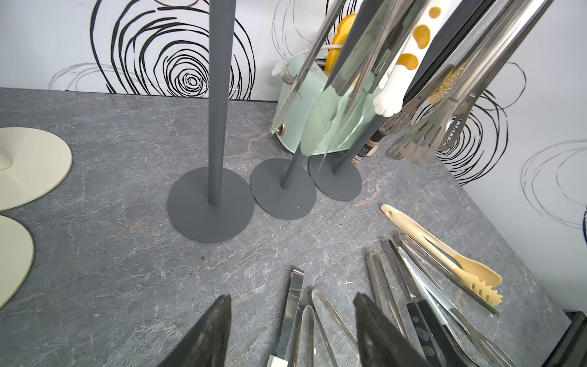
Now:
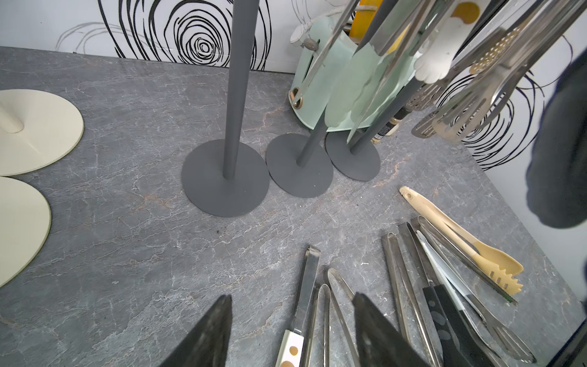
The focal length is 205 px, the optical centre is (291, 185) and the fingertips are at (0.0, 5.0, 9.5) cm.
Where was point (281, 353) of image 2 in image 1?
out of view
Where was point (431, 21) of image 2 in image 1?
[382, 66]
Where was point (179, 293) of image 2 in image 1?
[162, 323]
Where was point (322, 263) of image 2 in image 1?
[307, 284]
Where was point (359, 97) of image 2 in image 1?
[328, 129]
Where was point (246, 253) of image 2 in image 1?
[230, 278]
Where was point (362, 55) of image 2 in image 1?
[326, 94]
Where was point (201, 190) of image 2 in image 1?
[186, 217]
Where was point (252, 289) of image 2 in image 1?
[237, 314]
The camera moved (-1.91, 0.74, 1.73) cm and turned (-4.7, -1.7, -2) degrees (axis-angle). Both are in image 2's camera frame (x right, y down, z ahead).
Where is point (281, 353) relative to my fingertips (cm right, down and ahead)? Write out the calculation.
Same point in image 1: out of view, so can't triangulate
Depth by eye ≈ 24.8 cm
Right of the camera ≈ -1.2 cm
Down from the camera ≈ 18.9 cm
From the fingertips = (right, down, depth) − fingertips = (-1.2, 18.9, 24.8) − (0.0, 5.0, 9.5) = (-1.2, 13.9, 15.3) cm
Between the fingers? no
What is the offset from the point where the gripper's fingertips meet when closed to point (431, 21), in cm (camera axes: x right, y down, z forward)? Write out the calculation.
Same point in image 1: (382, 66)
Lens distortion: small
With the camera's turn undone = (382, 66) rotated by (4.7, 1.7, 2) degrees = (399, 44)
Parallax in x = 399 − 431 = -32 px
Pixels from centre = 399 − 291 = 108 px
Depth = (focal length × move right − pixels from centre × move ahead) / parallax = (205 × (-1.91) − 108 × 1.73) / (-32) = (-391.55 − 186.84) / (-32) = -578.39 / (-32) = 18.1 cm
Right of the camera ≈ 12.4 cm
Down from the camera ≈ -13.6 cm
From the fingertips = (right, down, depth) − fingertips = (12.4, -13.6, 18.1) − (0.0, 5.0, 9.5) = (12.4, -18.6, 8.6) cm
Between the fingers? no
